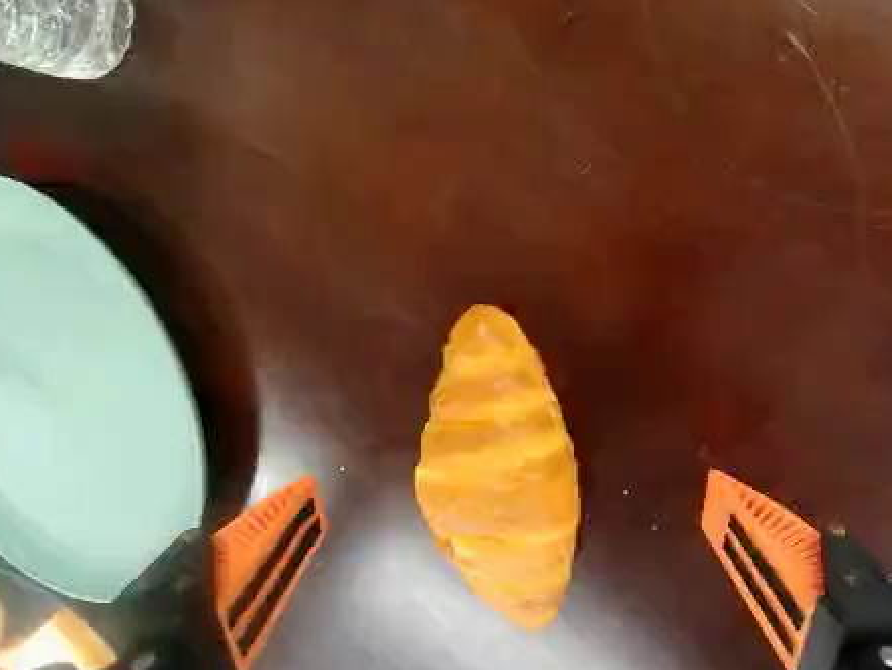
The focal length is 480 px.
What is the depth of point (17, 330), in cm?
26.4
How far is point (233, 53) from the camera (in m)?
0.197
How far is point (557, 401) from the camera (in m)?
0.203
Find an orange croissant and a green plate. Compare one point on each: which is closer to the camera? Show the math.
Orange croissant: at (496, 480), depth ≈ 17.5 cm
Green plate: at (33, 363), depth ≈ 26.9 cm
Compare the depths: 17.5 < 26.9
Closer: orange croissant
